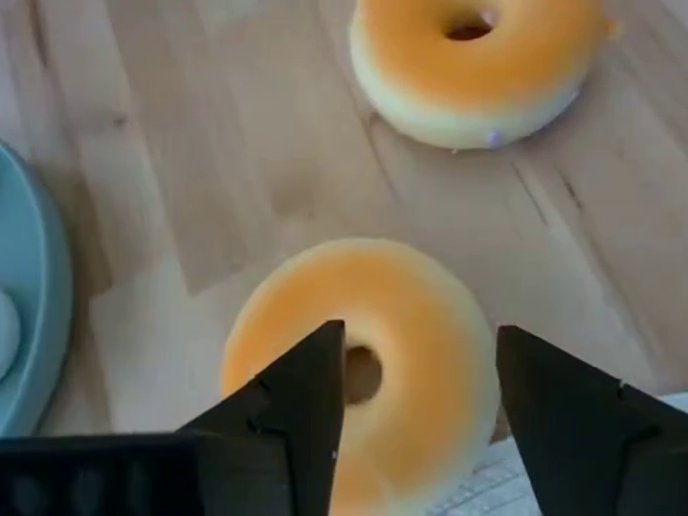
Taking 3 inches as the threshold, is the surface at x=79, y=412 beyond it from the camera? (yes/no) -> Yes.
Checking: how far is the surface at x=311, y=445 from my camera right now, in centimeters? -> 7.2 centimeters.
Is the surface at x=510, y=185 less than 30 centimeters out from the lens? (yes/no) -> Yes.
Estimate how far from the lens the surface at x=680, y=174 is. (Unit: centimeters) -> 13.8 centimeters.
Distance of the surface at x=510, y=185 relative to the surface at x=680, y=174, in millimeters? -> 53 millimeters.
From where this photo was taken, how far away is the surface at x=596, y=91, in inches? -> 6.0 inches.
